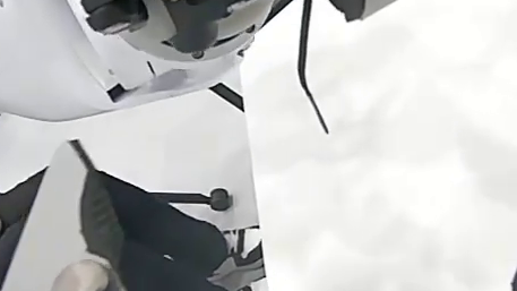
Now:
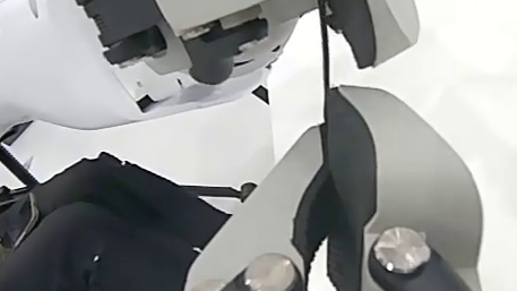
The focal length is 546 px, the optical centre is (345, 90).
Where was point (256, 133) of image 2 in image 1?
[225, 137]
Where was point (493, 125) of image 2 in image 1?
[470, 115]
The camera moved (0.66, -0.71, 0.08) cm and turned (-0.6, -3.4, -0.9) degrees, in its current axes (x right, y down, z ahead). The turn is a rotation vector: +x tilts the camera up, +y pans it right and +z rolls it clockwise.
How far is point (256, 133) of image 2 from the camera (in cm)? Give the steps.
In image 1: (225, 137)
Lens distortion: small
Corrected for the turn = (225, 137) rotated by (0.6, 3.4, 0.9) degrees = (258, 129)
Disparity in y = 129 - 133 = -4 px, too small to triangulate
Depth ≈ 152.7 cm
